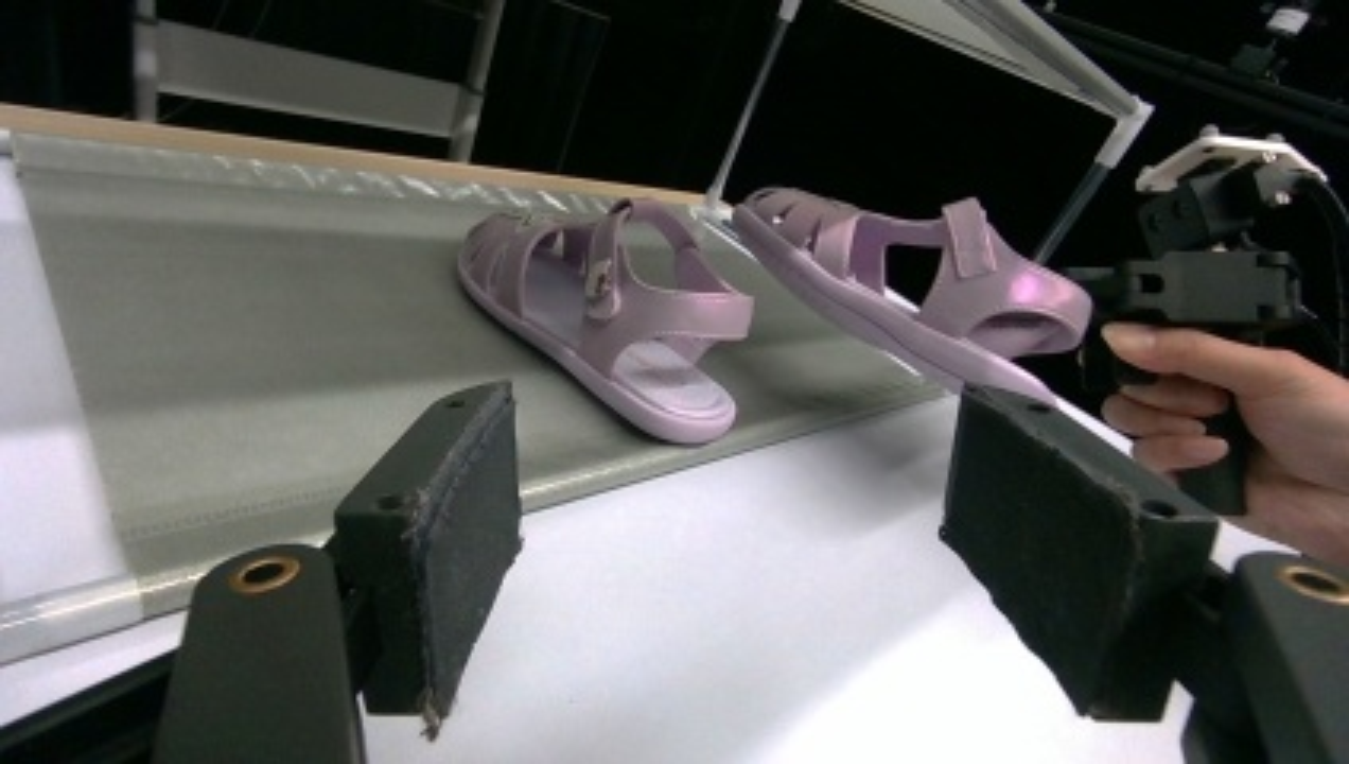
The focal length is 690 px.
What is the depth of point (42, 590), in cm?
15.0
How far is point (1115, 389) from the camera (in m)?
0.32
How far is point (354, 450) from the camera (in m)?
0.22
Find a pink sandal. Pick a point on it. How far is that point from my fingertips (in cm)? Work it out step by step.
Where the fingertips would meet: at (733, 428), depth ≈ 11.4 cm
Pink sandal: at (625, 329), depth ≈ 26.9 cm
Ahead = object depth - fingertip depth = 26.9 - 11.4 = 15.5 cm
Right of the fingertips ≈ -2.9 cm
Down from the fingertips ≈ -2.8 cm
Distance = √(ahead² + right² + down²) = √(15.5² + (-2.9)² + (-2.8)²) = 16.0 cm
